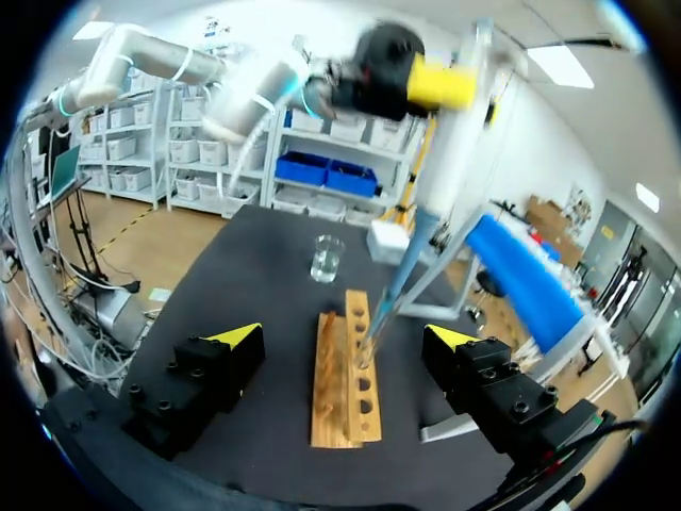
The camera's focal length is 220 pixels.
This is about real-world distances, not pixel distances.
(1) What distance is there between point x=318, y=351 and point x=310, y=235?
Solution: 391 mm
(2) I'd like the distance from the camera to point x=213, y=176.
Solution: 2002 mm
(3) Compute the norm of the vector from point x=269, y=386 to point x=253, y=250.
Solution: 347 mm
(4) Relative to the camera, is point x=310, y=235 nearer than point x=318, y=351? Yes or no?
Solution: no
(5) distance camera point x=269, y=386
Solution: 270 mm
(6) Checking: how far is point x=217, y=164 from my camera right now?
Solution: 1719 mm
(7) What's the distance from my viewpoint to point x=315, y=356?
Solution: 341 mm
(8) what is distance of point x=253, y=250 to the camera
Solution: 530 mm
